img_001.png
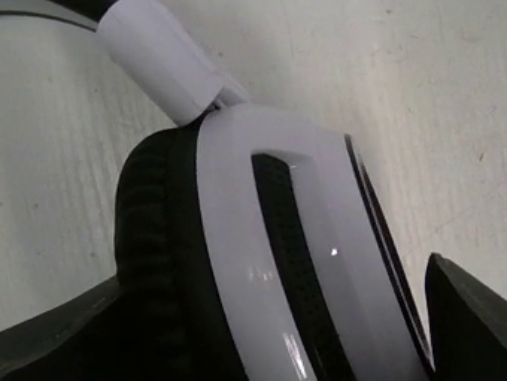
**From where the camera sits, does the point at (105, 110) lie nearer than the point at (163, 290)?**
nope

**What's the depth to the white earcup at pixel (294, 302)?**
105 millimeters

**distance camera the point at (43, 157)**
200 millimeters

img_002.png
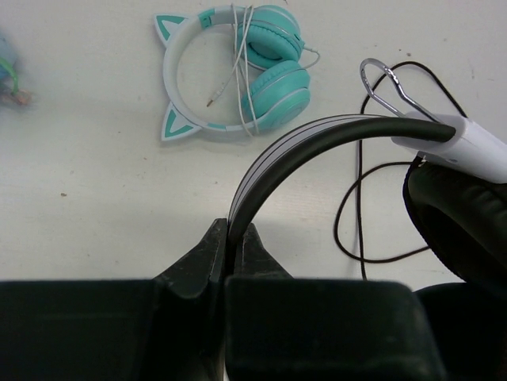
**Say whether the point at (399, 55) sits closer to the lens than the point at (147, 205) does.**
nope

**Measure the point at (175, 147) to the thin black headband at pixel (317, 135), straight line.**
316 millimeters

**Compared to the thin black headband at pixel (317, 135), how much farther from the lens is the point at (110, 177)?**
273 millimeters

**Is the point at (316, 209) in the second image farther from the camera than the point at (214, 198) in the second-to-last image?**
yep

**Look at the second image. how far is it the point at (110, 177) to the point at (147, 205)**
58 millimeters

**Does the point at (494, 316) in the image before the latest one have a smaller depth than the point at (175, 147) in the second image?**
yep

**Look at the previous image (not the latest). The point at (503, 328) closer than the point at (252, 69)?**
yep

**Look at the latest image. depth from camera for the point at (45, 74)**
392 millimeters

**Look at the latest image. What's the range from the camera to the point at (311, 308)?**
33 millimeters

